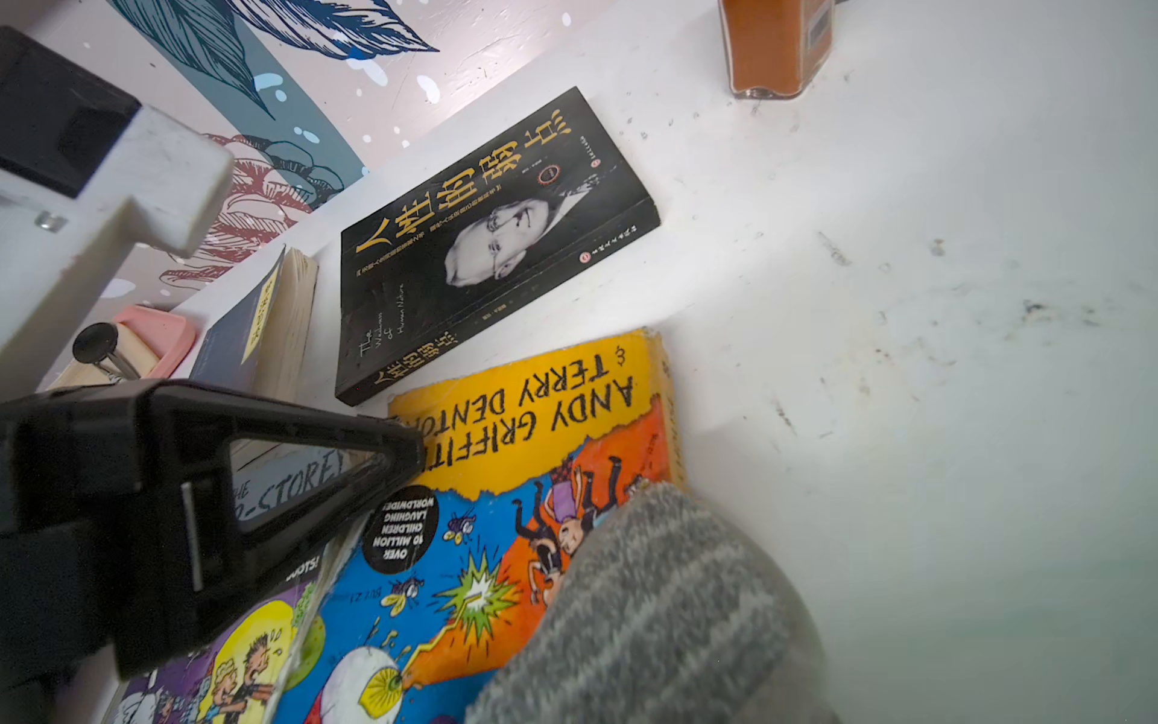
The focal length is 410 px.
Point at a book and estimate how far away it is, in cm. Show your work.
Location: (544, 202)
Endpoints: (342, 323), (620, 154)
Apparent size = √((620 − 342)² + (323 − 154)²) = 325 px
True size ≈ 17.4 cm
Distance = focal length × true size ÷ apparent size = 410 × 17.4 ÷ 325 = 22.0 cm
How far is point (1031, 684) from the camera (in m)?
0.08
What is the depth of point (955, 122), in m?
0.14
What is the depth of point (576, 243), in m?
0.18
